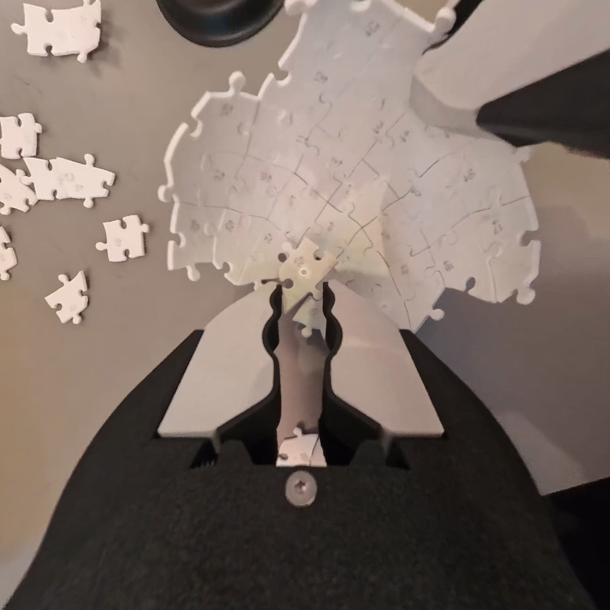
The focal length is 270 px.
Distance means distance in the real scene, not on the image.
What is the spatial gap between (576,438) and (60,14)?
404 mm

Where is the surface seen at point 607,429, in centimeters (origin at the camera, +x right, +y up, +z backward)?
(16.7, -6.8, -14.7)

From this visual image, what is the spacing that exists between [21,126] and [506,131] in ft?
0.929

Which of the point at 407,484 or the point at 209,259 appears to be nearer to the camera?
the point at 407,484

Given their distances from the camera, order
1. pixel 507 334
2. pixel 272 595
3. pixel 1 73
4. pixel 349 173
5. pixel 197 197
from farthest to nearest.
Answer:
pixel 1 73
pixel 507 334
pixel 349 173
pixel 197 197
pixel 272 595

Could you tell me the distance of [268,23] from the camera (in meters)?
0.150

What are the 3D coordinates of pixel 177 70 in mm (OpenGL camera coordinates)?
(-79, 146, -163)

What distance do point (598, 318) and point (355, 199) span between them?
0.472 ft

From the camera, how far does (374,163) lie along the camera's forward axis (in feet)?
0.403

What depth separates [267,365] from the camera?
0.262 feet

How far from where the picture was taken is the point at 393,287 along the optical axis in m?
0.139

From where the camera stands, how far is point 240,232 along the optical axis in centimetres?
12.9

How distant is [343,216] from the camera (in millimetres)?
143

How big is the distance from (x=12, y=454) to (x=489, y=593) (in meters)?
0.339

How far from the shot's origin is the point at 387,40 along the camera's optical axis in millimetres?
82

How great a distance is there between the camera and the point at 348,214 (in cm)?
14.2

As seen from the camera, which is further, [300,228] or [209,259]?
[300,228]

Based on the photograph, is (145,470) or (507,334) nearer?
(145,470)

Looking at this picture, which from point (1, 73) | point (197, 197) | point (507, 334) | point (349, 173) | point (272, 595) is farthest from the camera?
point (1, 73)

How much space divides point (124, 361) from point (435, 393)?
207 millimetres

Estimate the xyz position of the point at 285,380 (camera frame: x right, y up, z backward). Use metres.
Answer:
(-0.013, -0.049, -0.175)

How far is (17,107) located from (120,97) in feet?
0.268

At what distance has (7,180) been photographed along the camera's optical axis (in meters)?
0.188
